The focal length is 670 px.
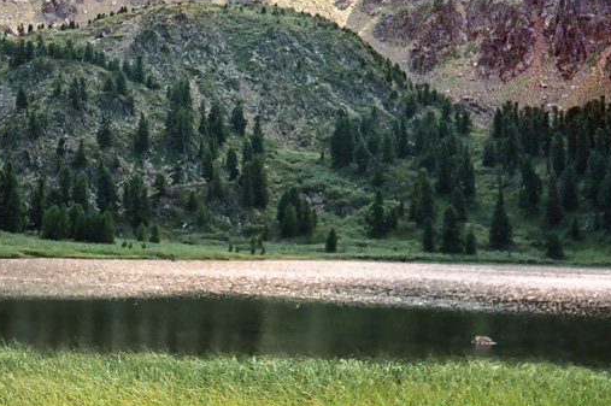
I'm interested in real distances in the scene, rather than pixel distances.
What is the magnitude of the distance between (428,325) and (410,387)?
33894 mm

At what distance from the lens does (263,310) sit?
72.4 meters

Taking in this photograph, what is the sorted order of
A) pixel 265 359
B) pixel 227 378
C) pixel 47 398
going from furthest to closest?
pixel 265 359, pixel 227 378, pixel 47 398

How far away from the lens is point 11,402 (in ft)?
71.7

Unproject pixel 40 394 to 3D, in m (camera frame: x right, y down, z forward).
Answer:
(-9.54, 6.91, 23.38)

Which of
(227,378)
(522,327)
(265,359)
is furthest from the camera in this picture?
(522,327)

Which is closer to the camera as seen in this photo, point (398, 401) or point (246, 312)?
point (398, 401)

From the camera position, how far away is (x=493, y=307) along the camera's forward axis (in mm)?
80548

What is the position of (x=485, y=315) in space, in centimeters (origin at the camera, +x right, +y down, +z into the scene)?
(1893, 1202, 7395)

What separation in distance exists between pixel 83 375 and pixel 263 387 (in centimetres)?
800

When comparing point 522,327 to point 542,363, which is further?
point 522,327

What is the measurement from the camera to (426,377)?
114 feet

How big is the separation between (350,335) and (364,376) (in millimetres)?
23576

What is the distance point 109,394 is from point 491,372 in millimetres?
21868

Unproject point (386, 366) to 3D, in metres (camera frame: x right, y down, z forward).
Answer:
(4.27, 8.93, 37.13)

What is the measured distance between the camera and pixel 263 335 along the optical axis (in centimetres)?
5556

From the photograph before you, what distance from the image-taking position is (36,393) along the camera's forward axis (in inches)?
929

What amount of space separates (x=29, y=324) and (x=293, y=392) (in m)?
34.7

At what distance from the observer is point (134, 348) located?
149 ft

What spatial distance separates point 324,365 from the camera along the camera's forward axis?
3608 centimetres

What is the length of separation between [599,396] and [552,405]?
4879 millimetres

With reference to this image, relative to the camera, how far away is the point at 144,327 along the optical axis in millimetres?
56730

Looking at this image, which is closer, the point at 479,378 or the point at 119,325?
the point at 479,378
